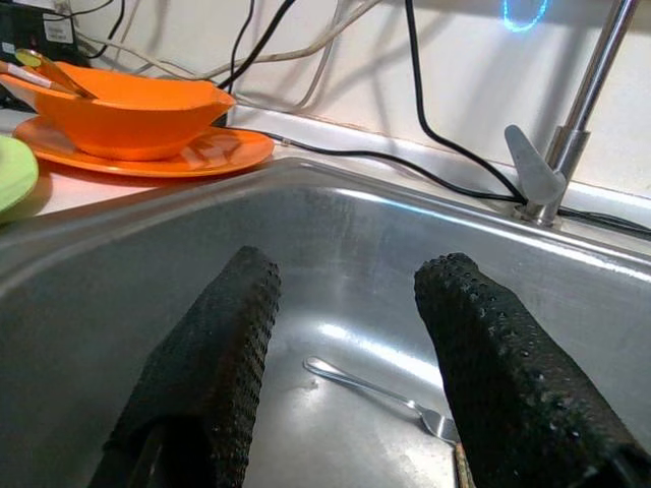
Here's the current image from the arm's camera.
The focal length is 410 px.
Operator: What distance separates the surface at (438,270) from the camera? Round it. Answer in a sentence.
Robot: The z-distance from the camera to the surface at (438,270) is 9 cm.
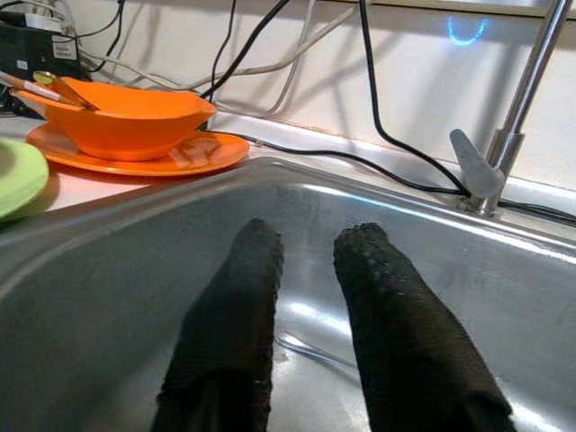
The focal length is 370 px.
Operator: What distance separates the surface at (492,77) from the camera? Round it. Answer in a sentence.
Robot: The z-distance from the camera to the surface at (492,77) is 40 cm.
